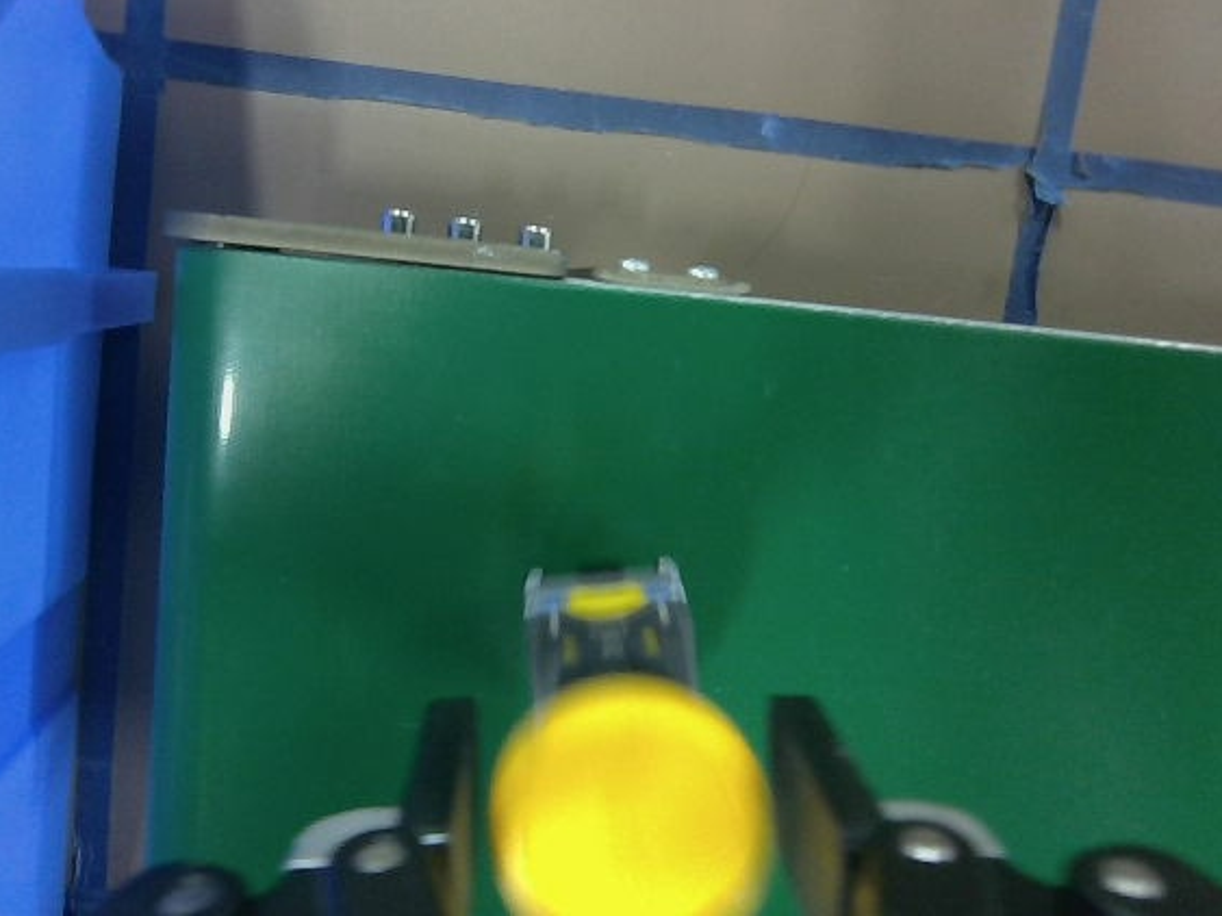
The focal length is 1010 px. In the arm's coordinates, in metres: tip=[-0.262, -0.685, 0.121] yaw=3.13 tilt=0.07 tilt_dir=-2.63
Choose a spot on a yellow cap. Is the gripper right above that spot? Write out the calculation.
Yellow cap: at (634, 797)
Going straight down, the gripper lands at: (620, 759)
Offset right in the image ≈ 0.000 m
Offset up in the image ≈ 0.000 m
Image right, in the arm's axes = (cos(yaw), sin(yaw)) = (cos(3.13), sin(3.13)) = (-1.000, 0.012)
Image up, in the arm's axes = (-sin(yaw), cos(yaw)) = (-0.012, -1.000)
Move = offset right × image right + offset up × image up = 0.000 × (-1.000, 0.012) + 0.000 × (-0.012, -1.000) = (0.000, 0.000) m
Target = tip + move = (-0.262, -0.685) + (0.000, 0.000) = (-0.262, -0.685) m
Length of the move = √(0.000² + 0.000²) = 0.000 m
Lined up (within 0.02 m)? 0.000 < 0.02, so yes
